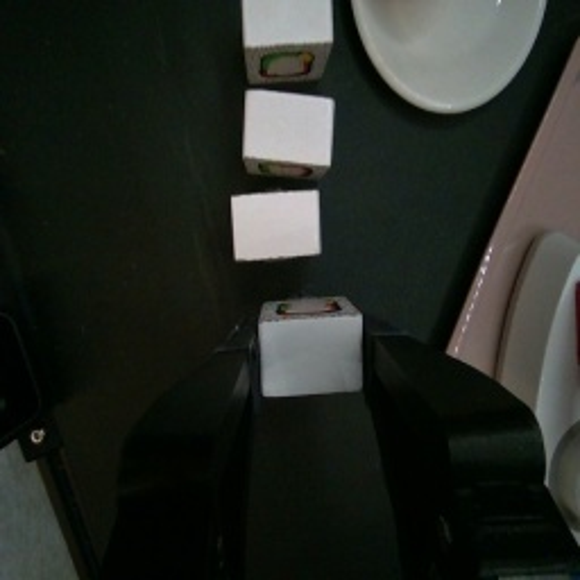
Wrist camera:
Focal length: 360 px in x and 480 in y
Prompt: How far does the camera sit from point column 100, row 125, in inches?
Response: approximately 7.4 in

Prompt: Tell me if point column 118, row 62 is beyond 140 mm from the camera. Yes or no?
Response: yes

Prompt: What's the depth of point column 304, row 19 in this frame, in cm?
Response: approximately 15.2 cm

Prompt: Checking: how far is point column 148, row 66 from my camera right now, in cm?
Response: approximately 18.8 cm

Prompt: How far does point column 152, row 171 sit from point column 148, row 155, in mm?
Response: approximately 7 mm

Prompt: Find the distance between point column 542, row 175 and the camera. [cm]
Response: approximately 20.7 cm

